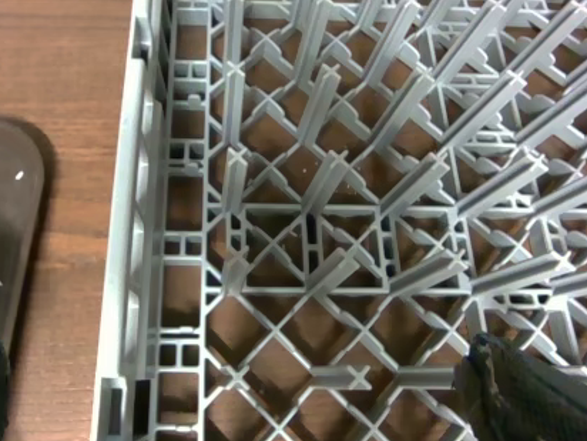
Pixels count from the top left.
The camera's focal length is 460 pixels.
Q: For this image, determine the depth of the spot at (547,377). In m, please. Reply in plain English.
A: The depth of the spot at (547,377) is 0.081 m.
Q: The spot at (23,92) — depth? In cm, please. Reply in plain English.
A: The distance from the camera to the spot at (23,92) is 32.3 cm.
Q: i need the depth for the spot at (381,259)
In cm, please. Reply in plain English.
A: Relative to the camera, the spot at (381,259) sits at a depth of 30.9 cm.
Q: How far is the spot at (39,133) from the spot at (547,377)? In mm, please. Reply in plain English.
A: Going straight from the spot at (39,133) to the spot at (547,377) covers 337 mm.
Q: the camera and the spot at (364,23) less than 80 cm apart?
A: Yes
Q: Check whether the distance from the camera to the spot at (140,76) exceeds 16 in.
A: No
